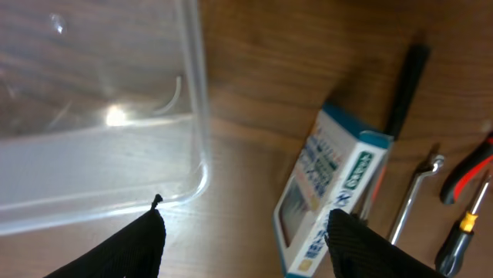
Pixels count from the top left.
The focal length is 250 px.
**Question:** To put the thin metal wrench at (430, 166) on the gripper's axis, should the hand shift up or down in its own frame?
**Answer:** down

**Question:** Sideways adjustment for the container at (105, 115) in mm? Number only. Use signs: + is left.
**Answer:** +114

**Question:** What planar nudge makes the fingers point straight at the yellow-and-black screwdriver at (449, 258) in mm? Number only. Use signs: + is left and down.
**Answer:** [-256, +194]

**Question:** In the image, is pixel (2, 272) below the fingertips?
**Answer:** yes

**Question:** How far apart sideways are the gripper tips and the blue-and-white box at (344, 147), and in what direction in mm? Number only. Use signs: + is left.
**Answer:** -66

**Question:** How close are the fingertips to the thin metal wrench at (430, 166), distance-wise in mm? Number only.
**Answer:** 252

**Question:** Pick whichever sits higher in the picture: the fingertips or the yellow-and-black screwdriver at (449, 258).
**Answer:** the fingertips

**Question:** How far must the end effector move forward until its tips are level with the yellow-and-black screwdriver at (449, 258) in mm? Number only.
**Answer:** 150

